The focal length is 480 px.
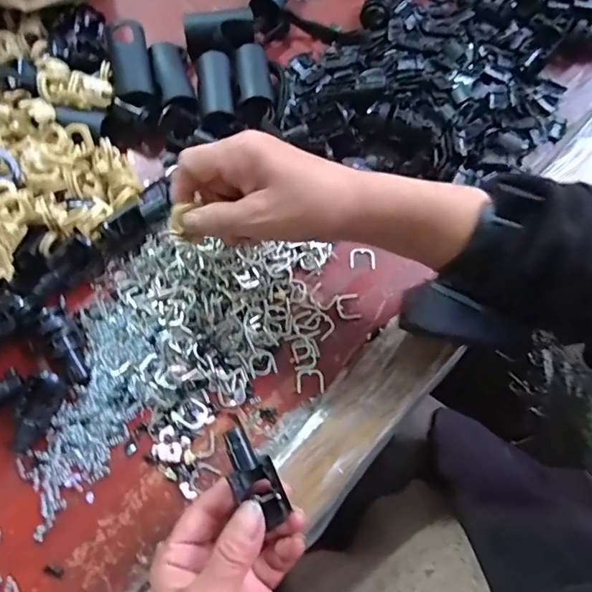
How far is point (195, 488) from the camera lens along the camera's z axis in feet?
0.999

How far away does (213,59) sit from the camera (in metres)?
0.404

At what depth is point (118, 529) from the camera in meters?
0.293

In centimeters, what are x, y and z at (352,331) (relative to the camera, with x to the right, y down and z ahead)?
(4.0, 2.6, 35.4)

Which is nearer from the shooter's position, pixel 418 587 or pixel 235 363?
pixel 418 587

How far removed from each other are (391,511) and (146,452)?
190 mm

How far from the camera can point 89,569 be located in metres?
0.283

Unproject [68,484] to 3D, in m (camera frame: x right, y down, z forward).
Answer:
(-0.147, 0.122, 0.296)

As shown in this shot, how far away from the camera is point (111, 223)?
0.353 meters

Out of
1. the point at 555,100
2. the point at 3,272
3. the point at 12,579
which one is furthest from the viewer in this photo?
the point at 555,100

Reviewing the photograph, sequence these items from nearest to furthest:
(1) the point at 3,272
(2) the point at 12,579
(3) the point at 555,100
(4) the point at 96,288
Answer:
(2) the point at 12,579, (1) the point at 3,272, (4) the point at 96,288, (3) the point at 555,100

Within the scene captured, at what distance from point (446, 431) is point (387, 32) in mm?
359

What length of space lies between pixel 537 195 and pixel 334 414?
173mm

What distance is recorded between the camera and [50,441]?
30.4cm

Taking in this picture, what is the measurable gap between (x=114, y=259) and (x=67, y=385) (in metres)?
0.100

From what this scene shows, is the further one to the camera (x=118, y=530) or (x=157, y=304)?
(x=157, y=304)

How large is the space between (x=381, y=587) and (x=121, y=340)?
0.759ft

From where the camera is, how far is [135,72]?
0.384 meters

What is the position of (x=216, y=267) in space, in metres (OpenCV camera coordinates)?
(-0.059, -0.020, 0.347)

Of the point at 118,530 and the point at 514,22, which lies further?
the point at 514,22

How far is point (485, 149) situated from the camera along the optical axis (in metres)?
0.398

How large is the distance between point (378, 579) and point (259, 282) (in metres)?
0.211

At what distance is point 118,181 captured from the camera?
35.9cm
